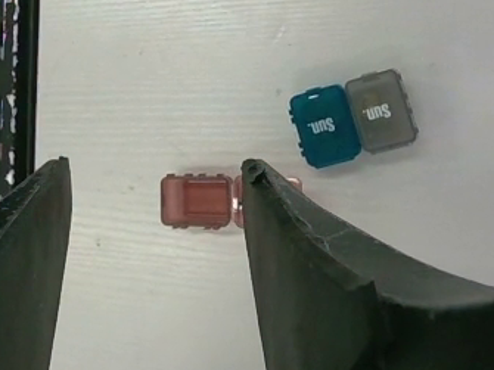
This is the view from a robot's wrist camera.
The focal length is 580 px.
(1) Please work out how wide the grey box is. Reply in plain English.
Solution: The width across the grey box works out to 2.7cm.
(2) How long is the grey box? Reply in plain English.
Solution: End to end, the grey box spans about 3.9cm.
(3) how far away is the grey box from the camera in this shot
Reply in plain English.
Solution: Relative to the camera, the grey box sits at a depth of 28.9cm.
